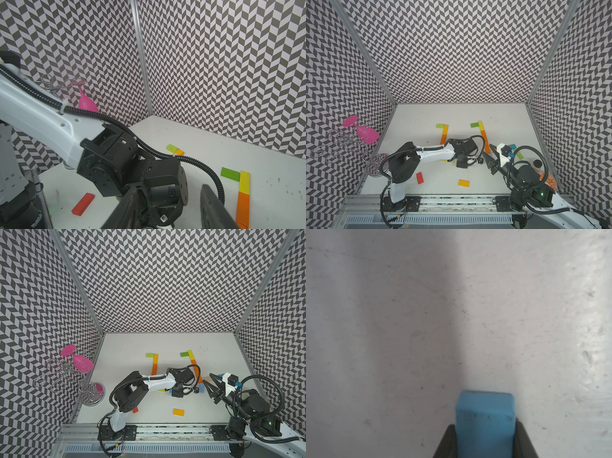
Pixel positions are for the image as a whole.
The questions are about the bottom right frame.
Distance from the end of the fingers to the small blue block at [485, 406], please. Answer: My estimate: 2.5 centimeters.
